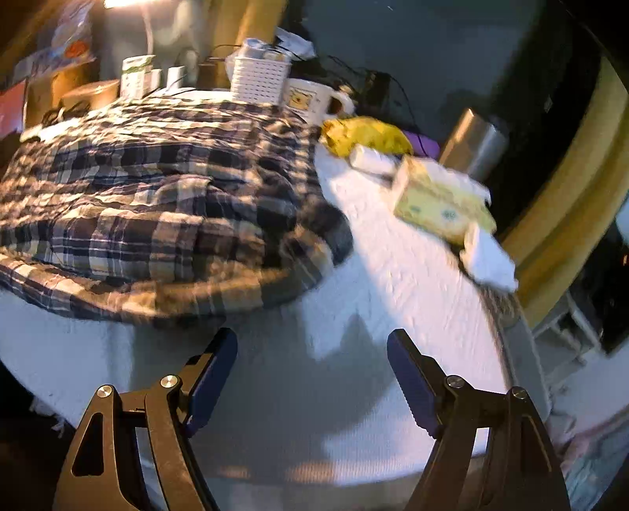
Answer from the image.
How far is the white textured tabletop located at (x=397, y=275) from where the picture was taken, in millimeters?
193 mm.

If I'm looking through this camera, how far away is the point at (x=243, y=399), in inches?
4.1 in.

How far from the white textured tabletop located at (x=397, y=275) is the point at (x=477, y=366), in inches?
4.2 in.

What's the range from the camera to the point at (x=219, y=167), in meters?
0.176 m.

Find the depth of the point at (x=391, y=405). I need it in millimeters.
123 mm.

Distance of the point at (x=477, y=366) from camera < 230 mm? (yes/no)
Yes.

